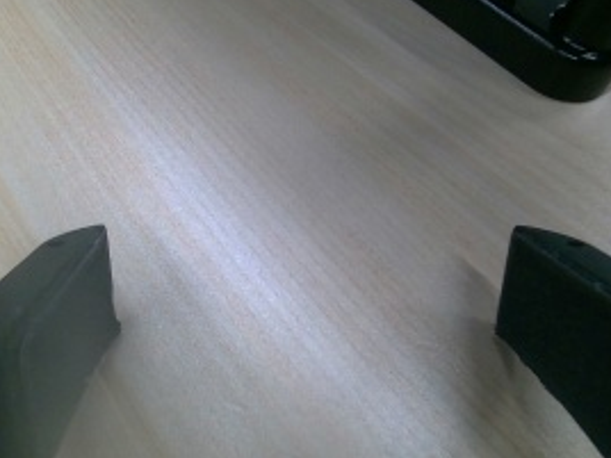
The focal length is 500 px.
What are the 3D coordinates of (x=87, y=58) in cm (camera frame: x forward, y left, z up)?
(13.5, 6.2, 4.9)

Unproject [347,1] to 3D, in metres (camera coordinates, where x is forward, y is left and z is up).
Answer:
(0.151, -0.012, 0.069)

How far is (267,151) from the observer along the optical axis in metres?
0.123

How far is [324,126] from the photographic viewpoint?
128 mm

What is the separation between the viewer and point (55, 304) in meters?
0.065

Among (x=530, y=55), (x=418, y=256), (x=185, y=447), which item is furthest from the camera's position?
(x=530, y=55)

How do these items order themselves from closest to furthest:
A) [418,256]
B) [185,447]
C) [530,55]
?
1. [185,447]
2. [418,256]
3. [530,55]

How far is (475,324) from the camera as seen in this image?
0.347 feet

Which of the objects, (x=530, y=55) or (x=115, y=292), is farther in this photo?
(x=530, y=55)

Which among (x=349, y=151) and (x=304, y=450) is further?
(x=349, y=151)

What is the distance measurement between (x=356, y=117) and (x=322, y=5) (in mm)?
44

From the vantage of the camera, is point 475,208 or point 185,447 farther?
point 475,208

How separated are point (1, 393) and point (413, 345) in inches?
2.93

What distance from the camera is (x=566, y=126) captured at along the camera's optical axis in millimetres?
132

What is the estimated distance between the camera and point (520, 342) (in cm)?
9.1

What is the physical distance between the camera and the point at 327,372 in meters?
0.099

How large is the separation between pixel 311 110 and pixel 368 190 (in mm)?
28

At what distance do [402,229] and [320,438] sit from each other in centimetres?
4.9

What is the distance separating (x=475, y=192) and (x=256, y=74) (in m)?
0.065

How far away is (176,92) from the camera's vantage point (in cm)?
13.1

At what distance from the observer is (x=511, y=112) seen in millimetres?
133

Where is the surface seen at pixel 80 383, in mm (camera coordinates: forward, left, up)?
(75, 35, -24)

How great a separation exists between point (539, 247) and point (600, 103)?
0.076 m
